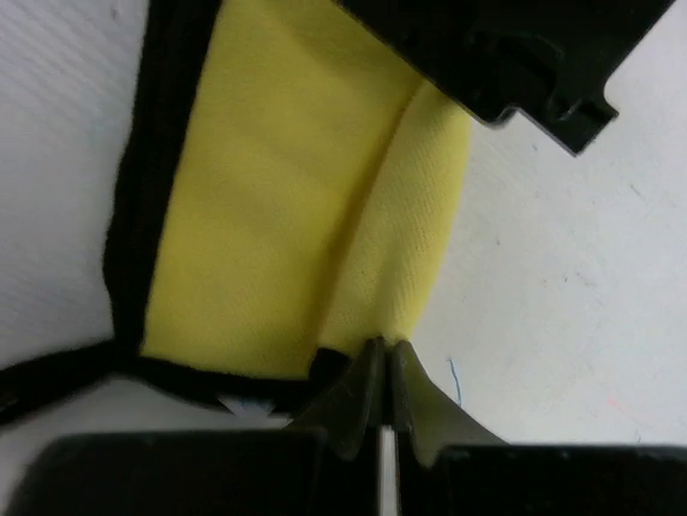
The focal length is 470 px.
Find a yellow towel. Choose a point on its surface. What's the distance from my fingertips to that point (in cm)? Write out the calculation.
Where the fingertips would meet: pixel (389, 353), depth ≈ 14.9 cm
Yellow towel: pixel (318, 181), depth ≈ 16.2 cm
Forward = object depth − fingertip depth = 16.2 − 14.9 = 1.3 cm
Right of the fingertips ≈ -2.4 cm
Down from the fingertips ≈ -5.7 cm
Total distance = √(forward² + right² + down²) = √(1.3² + (-2.4)² + (-5.7)²) = 6.3 cm
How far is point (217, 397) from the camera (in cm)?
17.2
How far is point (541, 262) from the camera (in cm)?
23.0
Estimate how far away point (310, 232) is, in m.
0.163
